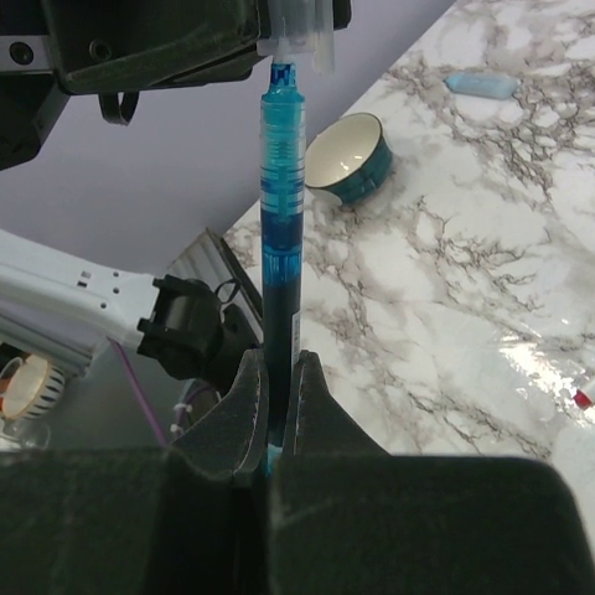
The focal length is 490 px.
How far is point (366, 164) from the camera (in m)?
0.536
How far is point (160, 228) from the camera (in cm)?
75.2
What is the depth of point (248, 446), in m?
0.080
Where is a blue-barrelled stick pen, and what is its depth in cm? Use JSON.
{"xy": [283, 102], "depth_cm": 9.4}
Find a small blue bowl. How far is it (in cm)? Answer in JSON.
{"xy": [348, 158], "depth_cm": 59.9}
